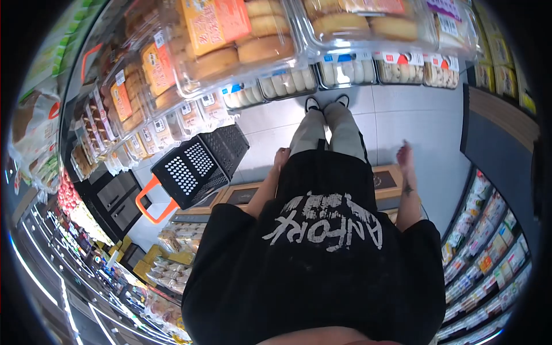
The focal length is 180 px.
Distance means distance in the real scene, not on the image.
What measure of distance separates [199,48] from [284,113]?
1.13 m

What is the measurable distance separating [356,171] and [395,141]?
0.89 metres

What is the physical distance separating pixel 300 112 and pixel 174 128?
2.825 ft

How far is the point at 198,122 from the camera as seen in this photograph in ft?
2.02

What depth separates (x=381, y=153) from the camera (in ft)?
3.80

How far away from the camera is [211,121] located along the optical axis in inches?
24.33

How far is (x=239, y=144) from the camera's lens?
1.26 meters

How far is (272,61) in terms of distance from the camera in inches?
6.01

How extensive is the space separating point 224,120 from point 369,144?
103.1 cm

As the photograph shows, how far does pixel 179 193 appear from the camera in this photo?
1.08 m

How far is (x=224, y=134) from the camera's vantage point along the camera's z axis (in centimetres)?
111.1

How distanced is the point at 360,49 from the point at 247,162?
1242mm

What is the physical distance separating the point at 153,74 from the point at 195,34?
163 mm

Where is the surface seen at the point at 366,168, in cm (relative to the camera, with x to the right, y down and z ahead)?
(28.5, -3.8, 50.2)

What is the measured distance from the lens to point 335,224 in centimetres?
26.8

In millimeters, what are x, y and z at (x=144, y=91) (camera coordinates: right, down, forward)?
(-258, -174, 243)

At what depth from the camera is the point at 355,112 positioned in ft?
3.42

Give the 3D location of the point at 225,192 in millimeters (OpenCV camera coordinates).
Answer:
(-423, 101, 1458)
